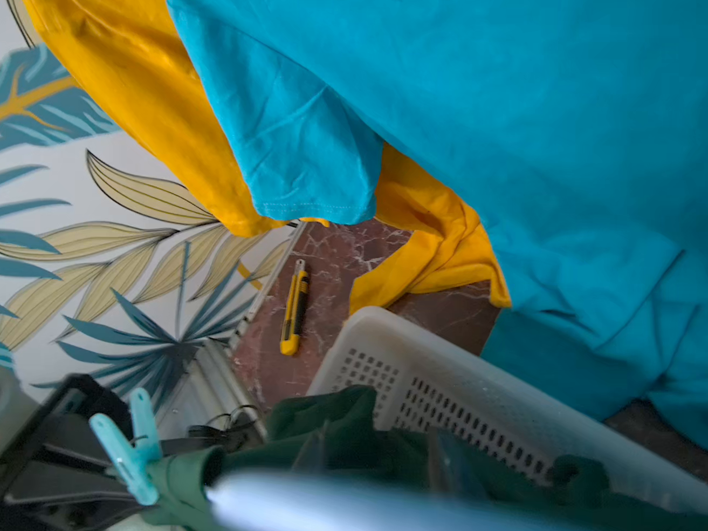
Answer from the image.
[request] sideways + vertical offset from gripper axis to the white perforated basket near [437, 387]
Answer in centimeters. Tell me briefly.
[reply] The gripper should go 6.8 centimeters right and 24.1 centimeters down.
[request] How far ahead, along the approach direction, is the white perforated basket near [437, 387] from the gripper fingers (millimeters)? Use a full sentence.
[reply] To be level with the white perforated basket near [437, 387], the gripper must still advance 242 millimeters.
